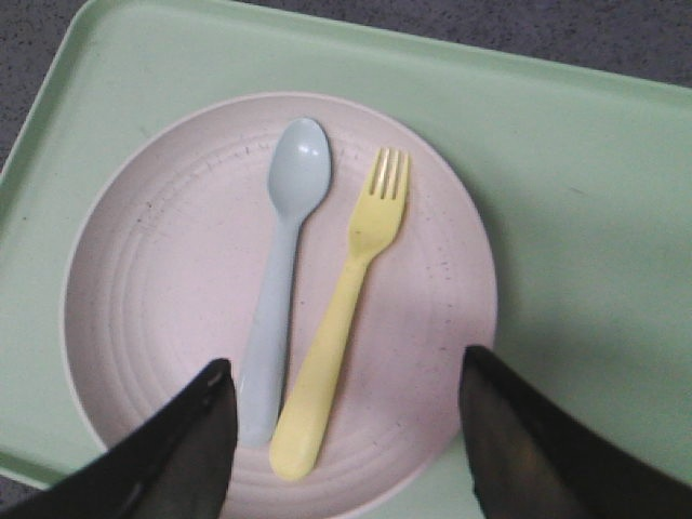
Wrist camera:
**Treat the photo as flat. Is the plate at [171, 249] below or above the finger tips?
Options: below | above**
above

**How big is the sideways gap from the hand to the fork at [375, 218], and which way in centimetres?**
right 1.3cm

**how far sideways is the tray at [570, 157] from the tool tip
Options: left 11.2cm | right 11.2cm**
right 11.2cm

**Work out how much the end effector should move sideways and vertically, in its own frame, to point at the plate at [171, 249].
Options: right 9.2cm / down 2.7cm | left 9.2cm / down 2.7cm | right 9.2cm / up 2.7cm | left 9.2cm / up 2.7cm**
left 9.2cm / down 2.7cm

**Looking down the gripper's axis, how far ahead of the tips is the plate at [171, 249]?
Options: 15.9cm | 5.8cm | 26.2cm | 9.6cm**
15.9cm

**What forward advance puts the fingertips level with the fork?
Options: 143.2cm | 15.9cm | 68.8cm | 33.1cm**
15.9cm

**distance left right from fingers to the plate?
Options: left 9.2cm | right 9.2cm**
left 9.2cm

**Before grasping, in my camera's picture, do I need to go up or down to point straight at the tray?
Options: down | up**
up

